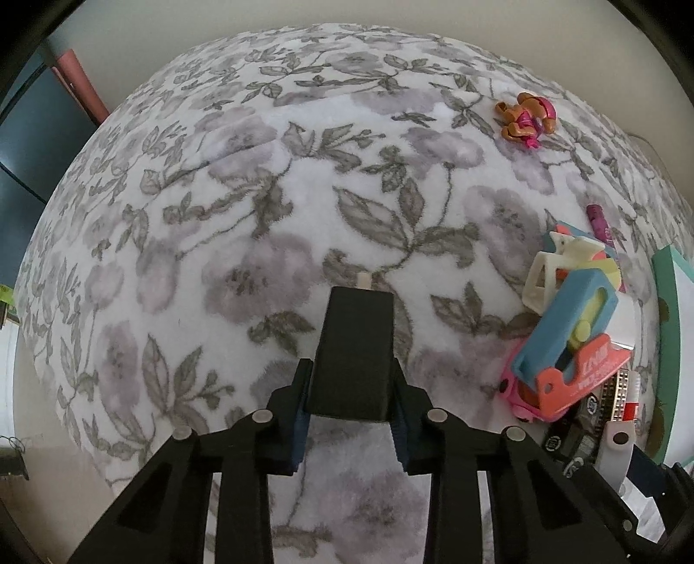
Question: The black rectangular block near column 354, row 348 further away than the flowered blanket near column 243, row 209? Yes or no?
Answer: No

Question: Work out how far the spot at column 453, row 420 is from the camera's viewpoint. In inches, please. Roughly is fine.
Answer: About 3 in

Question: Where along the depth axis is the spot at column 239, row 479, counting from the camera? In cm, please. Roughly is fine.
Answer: About 5 cm

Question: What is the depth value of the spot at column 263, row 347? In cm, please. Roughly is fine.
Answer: About 14 cm

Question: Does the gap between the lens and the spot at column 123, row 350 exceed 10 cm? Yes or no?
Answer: Yes

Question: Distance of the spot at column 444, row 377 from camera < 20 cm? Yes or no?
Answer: Yes

